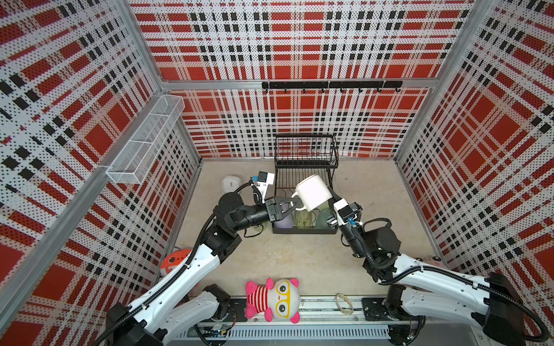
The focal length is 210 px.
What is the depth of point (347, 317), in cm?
74.1
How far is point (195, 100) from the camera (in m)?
0.99
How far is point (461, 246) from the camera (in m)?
0.83
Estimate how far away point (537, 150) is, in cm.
56.8
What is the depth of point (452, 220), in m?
0.87
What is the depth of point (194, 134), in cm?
114.4
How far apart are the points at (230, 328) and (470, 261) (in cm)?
90.1
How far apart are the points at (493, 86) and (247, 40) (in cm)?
86.0
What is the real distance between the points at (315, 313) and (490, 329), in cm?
48.1
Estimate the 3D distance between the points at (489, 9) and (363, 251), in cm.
90.1
